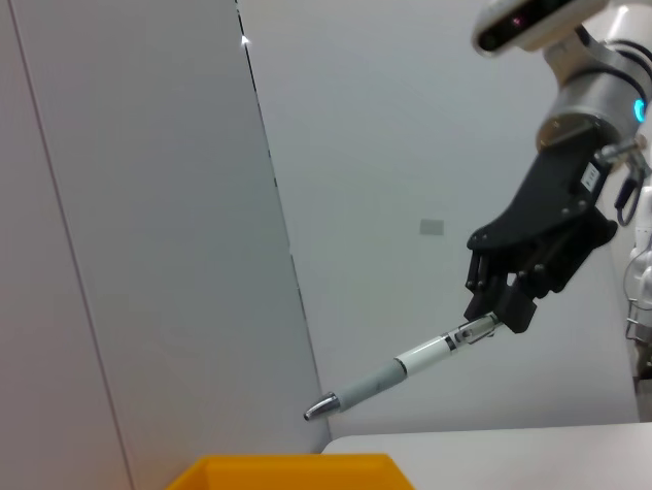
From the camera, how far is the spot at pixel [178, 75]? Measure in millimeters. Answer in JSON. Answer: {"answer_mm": 683}
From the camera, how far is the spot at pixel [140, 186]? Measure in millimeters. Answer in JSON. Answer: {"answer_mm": 587}
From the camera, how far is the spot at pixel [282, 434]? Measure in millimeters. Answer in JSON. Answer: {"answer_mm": 768}
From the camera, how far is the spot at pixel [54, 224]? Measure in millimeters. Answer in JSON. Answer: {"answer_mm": 480}
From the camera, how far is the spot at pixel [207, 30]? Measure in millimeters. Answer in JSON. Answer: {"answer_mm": 764}
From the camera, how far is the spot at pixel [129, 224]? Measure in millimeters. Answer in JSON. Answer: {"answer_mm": 563}
